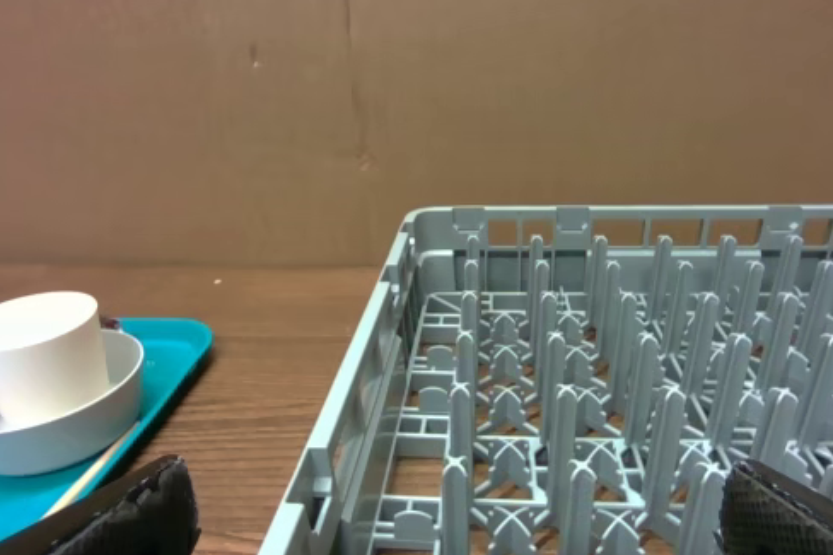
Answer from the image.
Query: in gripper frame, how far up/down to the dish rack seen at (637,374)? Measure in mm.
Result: Down by 114 mm
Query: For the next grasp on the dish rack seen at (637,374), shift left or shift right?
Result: Right
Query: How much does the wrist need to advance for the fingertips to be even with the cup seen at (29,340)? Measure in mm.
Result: 213 mm
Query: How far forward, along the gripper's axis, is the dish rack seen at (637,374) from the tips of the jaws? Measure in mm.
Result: 206 mm
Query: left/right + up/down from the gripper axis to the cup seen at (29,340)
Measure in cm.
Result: Left by 25.9 cm, down by 9.7 cm
